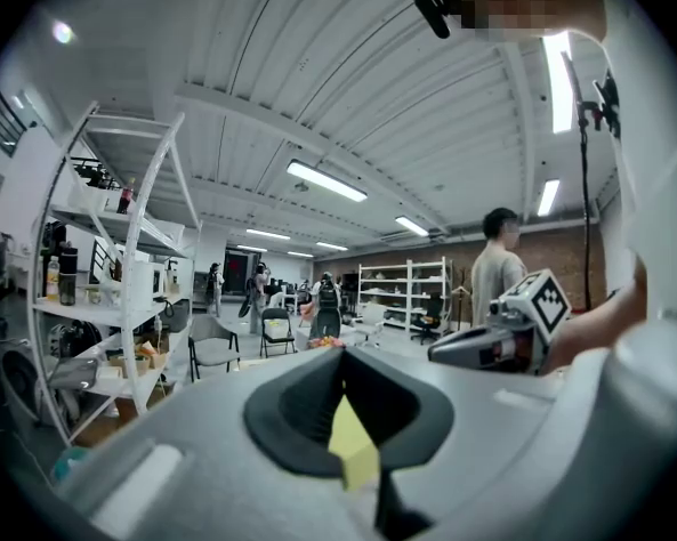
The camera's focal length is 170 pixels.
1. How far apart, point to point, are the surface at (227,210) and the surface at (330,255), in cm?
~337.2 centimeters
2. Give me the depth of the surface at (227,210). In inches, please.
~153.3 inches
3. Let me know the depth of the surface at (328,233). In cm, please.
~513.1 centimeters
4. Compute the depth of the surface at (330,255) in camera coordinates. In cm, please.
~573.5 centimeters
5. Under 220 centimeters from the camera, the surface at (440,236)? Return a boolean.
false
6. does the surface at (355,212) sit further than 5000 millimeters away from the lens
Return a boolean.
false
